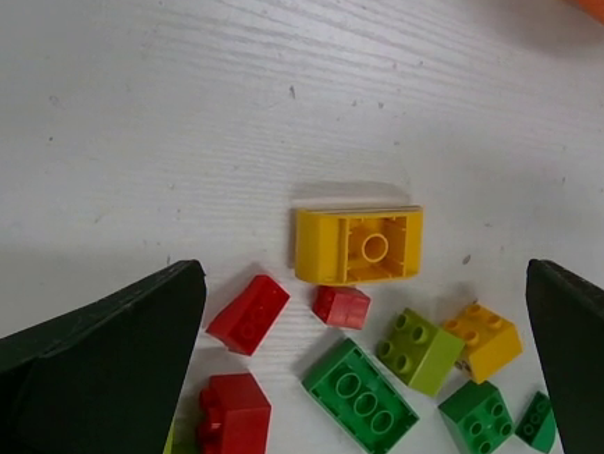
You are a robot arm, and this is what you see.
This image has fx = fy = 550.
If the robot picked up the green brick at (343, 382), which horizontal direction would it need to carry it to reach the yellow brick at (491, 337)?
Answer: right
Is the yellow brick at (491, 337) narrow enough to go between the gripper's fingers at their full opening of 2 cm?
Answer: No.
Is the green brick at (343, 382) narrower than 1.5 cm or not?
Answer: No.
